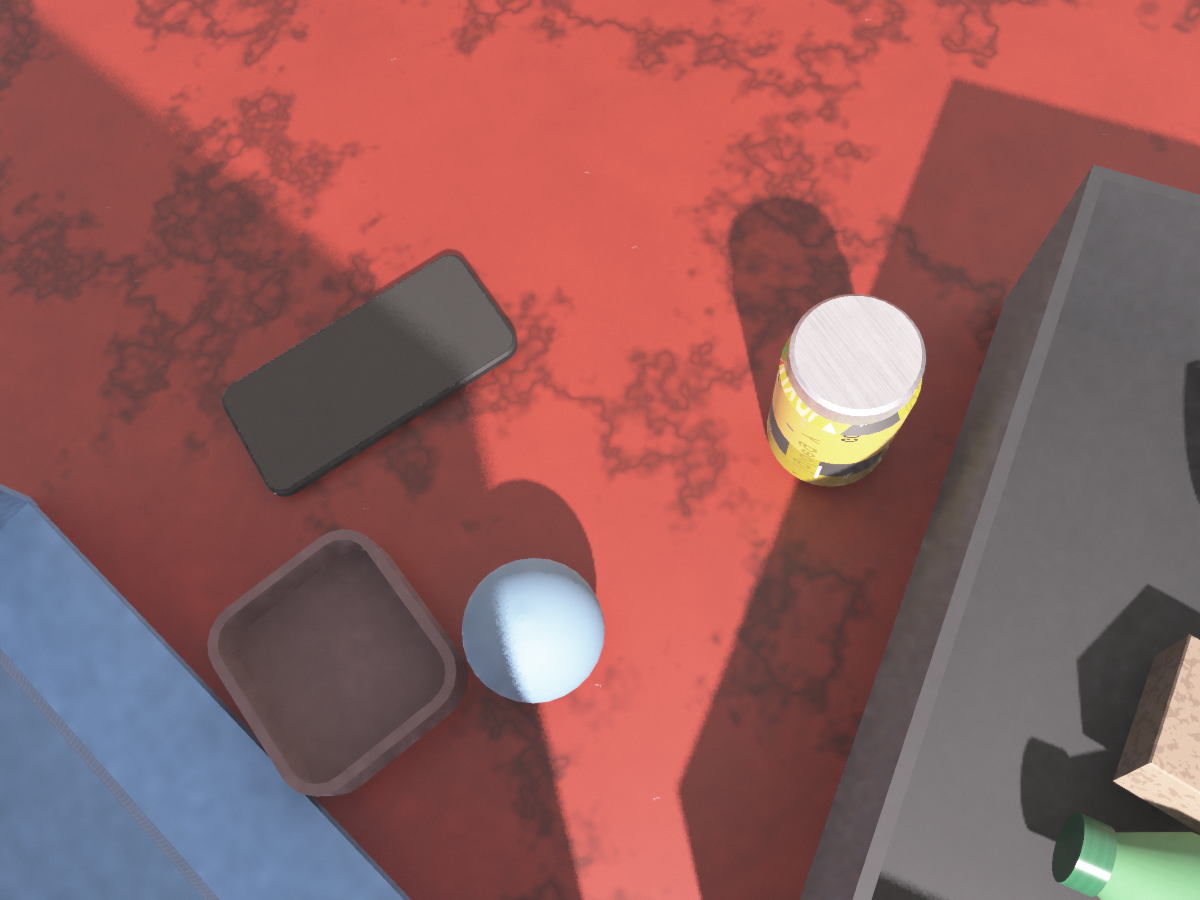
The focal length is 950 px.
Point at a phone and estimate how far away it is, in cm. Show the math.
Position in the image: (368, 374)
Opposite edges: (246, 449), (489, 297)
Apparent size = √((489 − 246)² + (449 − 297)²) = 287 px
Real size ≈ 15.7 cm
Distance from the camera = focal length × real size / apparent size = 950 × 15.7 / 287 = 52.0 cm
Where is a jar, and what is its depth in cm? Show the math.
Position in the image: (844, 388)
Opposite edges: (782, 353), (901, 424)
Apparent size = √((901 − 782)² + (424 − 353)²) = 139 px
Real size ≈ 6.1 cm
Distance from the camera = focal length × real size / apparent size = 950 × 6.1 / 139 = 41.7 cm
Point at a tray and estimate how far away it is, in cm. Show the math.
Position in the image: (336, 664)
Opposite edges: (269, 575), (399, 753)
Apparent size = √((399 − 269)² + (753 − 575)²) = 220 px
Real size ≈ 11.0 cm
Distance from the camera = focal length × real size / apparent size = 950 × 11.0 / 220 = 47.5 cm
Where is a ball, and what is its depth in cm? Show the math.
Position in the image: (533, 630)
Opposite edges: (482, 681), (583, 580)
Apparent size = √((583 − 482)² + (681 − 580)²) = 143 px
Real size ≈ 6.3 cm
Distance from the camera = focal length × real size / apparent size = 950 × 6.3 / 143 = 41.9 cm
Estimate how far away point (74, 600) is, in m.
0.50
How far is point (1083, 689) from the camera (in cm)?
44.6
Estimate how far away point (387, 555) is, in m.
0.49
